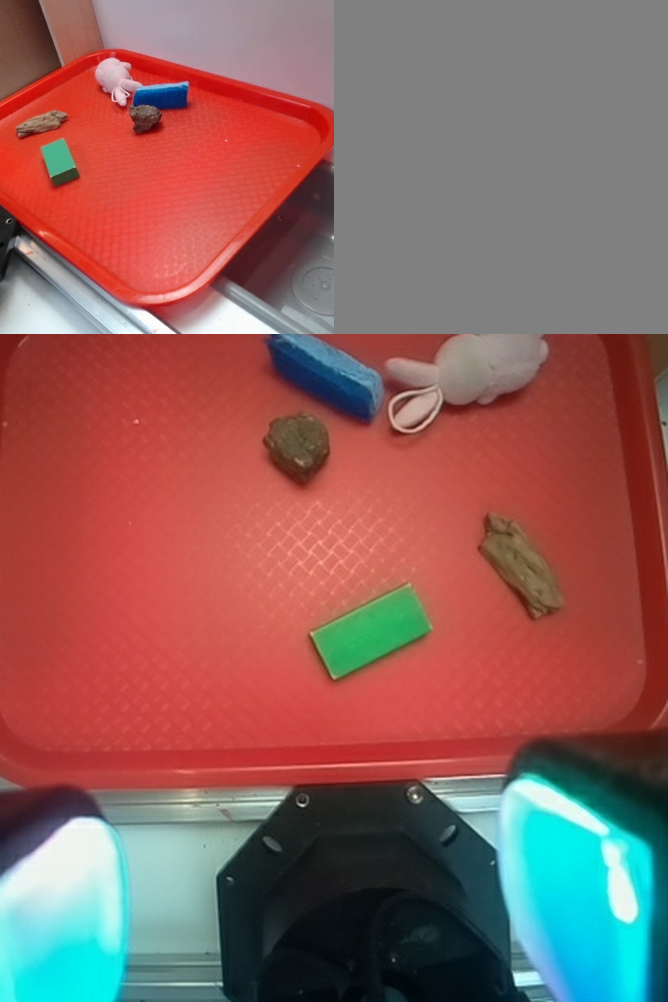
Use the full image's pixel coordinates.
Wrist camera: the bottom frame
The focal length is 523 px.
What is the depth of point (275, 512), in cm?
30.0
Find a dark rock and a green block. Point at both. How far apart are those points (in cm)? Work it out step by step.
Dark rock: at (297, 446), depth ≈ 27.8 cm
Green block: at (373, 631), depth ≈ 28.8 cm
Difference in the image plane ≈ 10.7 cm
Depth difference = 28.8 - 27.8 = 1.0 cm
Total distance = √(difference in the image plane² + depth difference²) = √(10.7² + 1.0²) = 10.7 cm
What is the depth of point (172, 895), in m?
0.29
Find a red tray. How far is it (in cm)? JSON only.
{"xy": [155, 723], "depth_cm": 28.9}
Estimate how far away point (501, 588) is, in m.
0.30
